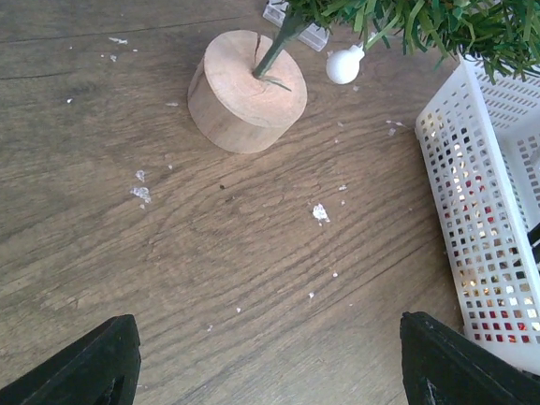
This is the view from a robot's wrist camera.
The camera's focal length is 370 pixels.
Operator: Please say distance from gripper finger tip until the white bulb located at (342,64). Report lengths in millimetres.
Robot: I'd put it at 130 mm.
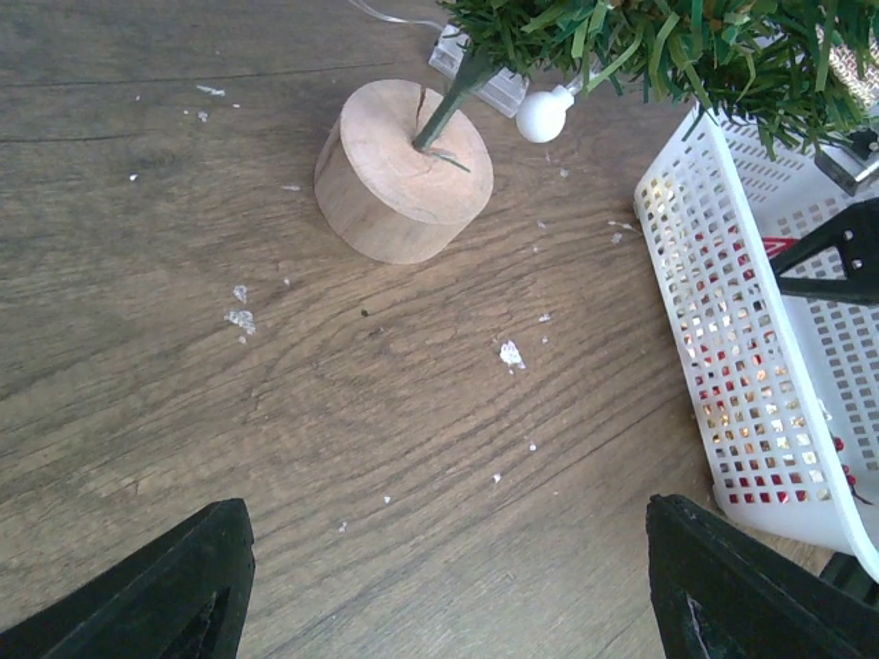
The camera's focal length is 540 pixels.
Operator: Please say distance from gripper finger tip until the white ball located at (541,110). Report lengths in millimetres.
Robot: I'd put it at 130 mm.
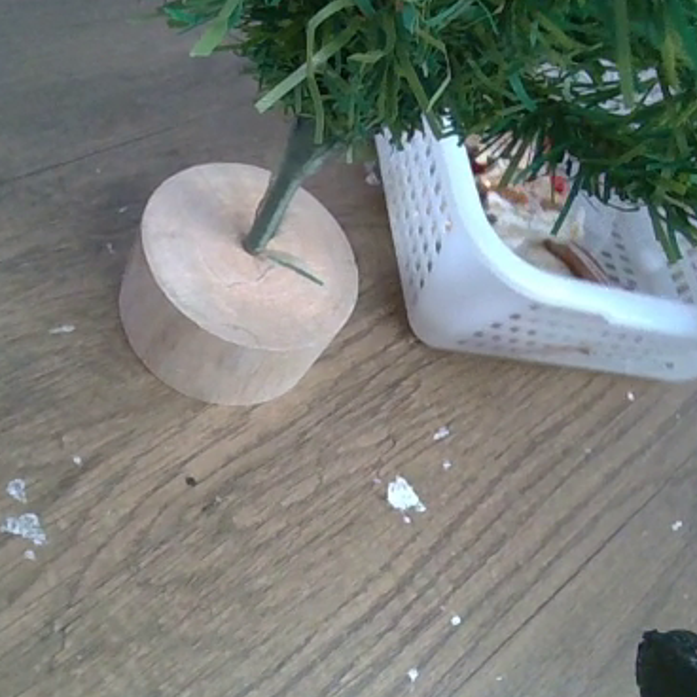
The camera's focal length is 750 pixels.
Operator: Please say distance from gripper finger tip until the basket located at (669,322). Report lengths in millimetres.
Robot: I'd put it at 278 mm.
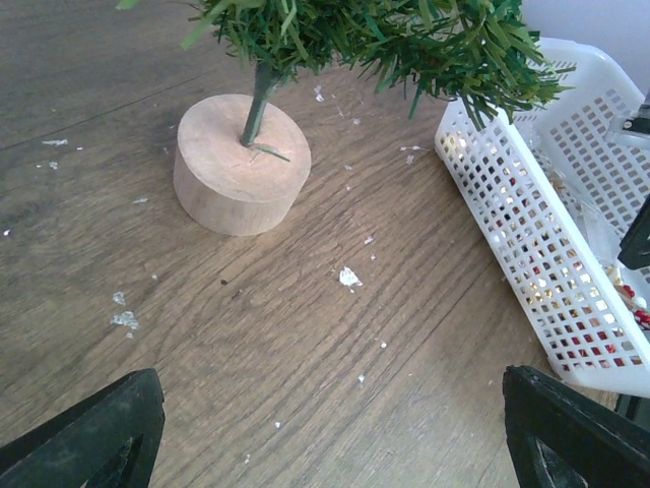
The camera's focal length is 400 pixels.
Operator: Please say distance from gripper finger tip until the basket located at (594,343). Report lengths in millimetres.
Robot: I'd put it at 290 mm.
